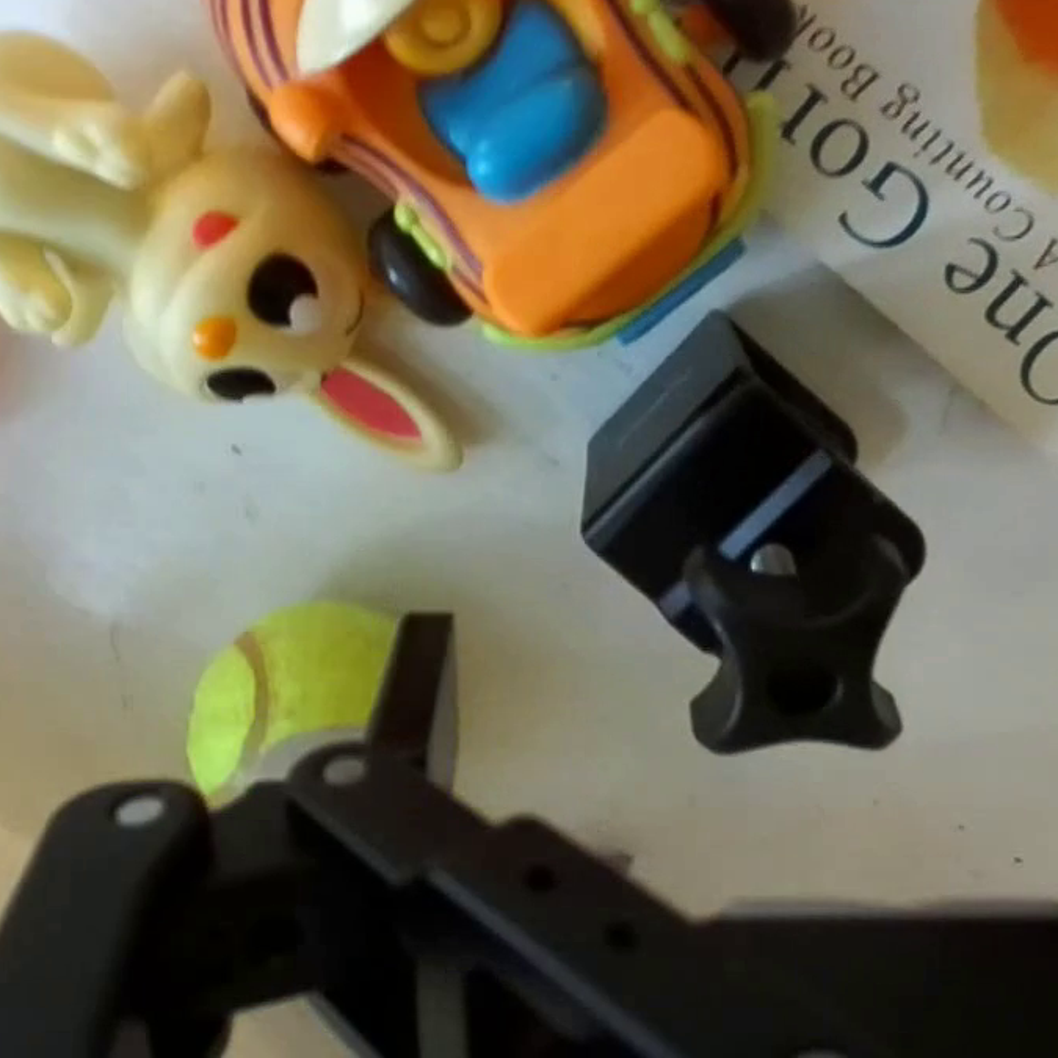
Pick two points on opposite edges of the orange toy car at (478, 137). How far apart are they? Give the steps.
True size ~ 8.9 cm
Endpoints: (278, 137), (770, 137)
Size in the image = 770 - 278 = 492 px
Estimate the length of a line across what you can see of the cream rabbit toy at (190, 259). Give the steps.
True size ~ 5.1 cm
Endpoints: (148, 372), (232, 149)
Size in the image = sqrt((232 - 148)**2 + (372 - 149)**2) = 238 px
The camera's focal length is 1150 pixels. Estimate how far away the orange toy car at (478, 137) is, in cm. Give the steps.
Depth = focal length * true size / size in the image = 1150 * 8.9 / 492 = 20.8 cm
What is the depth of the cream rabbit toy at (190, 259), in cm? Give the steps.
Depth = focal length * true size / size in the image = 1150 * 5.1 / 238 = 24.6 cm
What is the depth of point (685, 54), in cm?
20.0
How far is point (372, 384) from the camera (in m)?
0.27
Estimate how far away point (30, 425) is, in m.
0.29
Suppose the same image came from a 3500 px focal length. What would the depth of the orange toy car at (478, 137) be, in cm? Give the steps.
Depth = focal length * true size / size in the image = 3500 * 8.9 / 492 = 63.3 cm
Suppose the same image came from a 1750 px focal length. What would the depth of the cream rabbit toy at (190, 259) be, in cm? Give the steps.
Depth = focal length * true size / size in the image = 1750 * 5.1 / 238 = 37.5 cm
